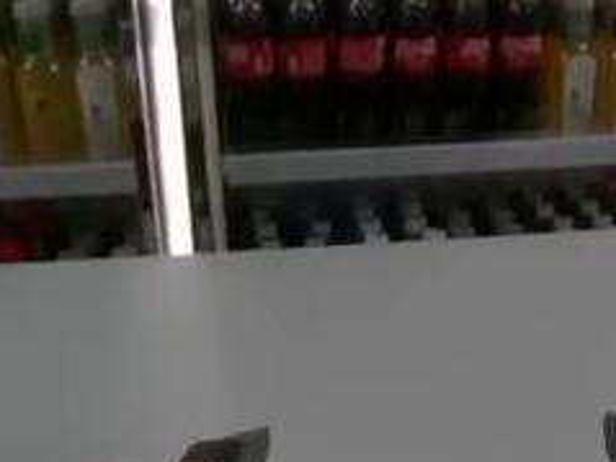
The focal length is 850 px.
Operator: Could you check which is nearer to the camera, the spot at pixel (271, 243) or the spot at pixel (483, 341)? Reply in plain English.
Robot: That would be the spot at pixel (483, 341).
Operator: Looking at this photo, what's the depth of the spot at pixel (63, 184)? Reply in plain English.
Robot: 110.2cm, roughly.
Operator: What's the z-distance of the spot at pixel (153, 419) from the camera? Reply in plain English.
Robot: Depth: 39.7cm.
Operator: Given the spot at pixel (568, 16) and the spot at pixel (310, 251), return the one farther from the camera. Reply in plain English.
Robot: The more distant is the spot at pixel (568, 16).
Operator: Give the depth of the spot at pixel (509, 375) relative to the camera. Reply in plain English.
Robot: Approximately 41.3cm.
